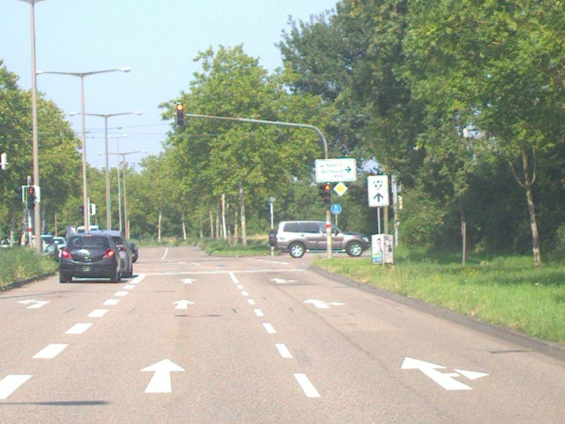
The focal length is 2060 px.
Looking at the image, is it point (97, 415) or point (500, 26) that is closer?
point (97, 415)

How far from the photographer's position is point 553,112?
124ft

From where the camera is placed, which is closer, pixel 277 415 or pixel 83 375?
pixel 277 415

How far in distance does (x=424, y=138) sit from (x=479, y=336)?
111ft

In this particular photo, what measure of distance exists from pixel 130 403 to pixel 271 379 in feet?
9.62

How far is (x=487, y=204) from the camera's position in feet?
241

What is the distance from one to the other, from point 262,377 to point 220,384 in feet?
2.86

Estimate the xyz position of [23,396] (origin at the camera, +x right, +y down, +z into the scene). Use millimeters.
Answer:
(-2389, 1684, 18901)

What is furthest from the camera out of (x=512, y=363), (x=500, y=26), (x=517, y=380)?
(x=500, y=26)

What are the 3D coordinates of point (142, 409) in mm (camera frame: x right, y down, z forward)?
(-1189, 1673, 17504)

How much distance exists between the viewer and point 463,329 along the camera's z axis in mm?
30616

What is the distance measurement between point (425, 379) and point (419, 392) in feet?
5.27

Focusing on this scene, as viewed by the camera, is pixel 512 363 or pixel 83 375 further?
pixel 512 363

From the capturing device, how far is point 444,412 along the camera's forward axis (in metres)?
17.0

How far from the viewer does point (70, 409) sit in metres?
17.6

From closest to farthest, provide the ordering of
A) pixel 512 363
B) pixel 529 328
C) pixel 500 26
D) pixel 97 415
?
pixel 97 415 → pixel 512 363 → pixel 529 328 → pixel 500 26

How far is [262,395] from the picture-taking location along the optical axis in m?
19.1

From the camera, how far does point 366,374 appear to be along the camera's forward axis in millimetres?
21617

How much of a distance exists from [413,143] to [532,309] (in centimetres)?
3576

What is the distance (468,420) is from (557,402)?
205 centimetres

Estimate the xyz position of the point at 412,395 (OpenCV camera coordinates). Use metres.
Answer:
(1.20, 1.68, 19.05)

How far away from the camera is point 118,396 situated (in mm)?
18824

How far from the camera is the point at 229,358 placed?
24.5m
